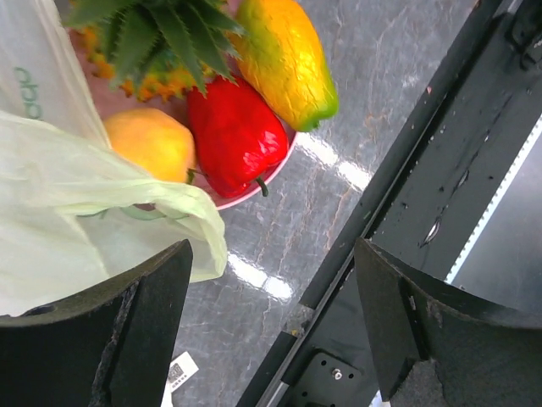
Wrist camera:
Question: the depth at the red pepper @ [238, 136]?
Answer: 25 centimeters

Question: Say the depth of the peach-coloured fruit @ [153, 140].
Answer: 22 centimeters

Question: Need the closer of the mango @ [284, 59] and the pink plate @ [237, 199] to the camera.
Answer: the mango

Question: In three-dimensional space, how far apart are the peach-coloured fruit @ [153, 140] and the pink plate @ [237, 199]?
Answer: 9 centimeters

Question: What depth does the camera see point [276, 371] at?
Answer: 36 centimeters

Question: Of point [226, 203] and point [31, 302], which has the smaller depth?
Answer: point [31, 302]

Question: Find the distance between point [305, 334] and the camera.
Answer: 37 centimeters

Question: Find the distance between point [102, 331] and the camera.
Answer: 7 centimeters

